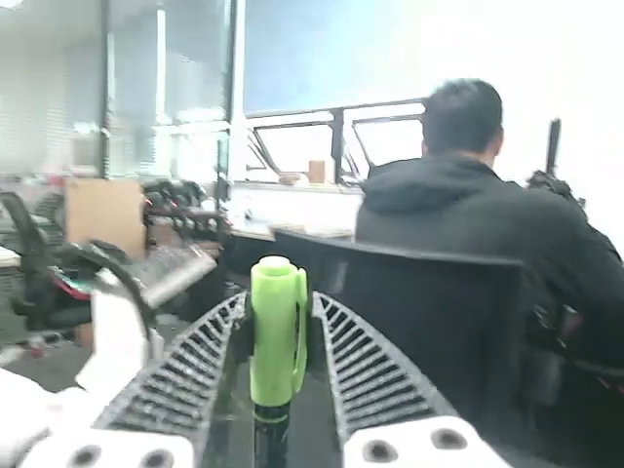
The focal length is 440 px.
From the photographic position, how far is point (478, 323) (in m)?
0.651

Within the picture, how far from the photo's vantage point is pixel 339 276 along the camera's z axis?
2.447 feet

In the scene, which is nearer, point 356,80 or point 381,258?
point 381,258

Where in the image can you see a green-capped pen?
(278, 336)

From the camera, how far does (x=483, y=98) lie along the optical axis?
806 mm

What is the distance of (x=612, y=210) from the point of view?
1637 mm

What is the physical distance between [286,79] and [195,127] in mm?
735

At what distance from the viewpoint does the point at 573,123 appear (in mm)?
1718

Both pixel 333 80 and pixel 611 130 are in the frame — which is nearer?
pixel 611 130

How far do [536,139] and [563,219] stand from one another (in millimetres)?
1276

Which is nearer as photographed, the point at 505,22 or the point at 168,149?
the point at 505,22

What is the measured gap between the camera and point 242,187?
248.5 centimetres

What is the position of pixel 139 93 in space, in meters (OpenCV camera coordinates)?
(-1.047, -0.861, 2.792)

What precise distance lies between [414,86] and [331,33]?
2.051ft

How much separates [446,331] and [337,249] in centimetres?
21.3

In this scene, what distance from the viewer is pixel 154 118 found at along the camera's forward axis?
112.66 inches

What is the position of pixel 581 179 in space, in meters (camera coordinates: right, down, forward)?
(1.052, -0.192, 1.699)

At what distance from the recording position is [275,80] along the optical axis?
2.736 meters
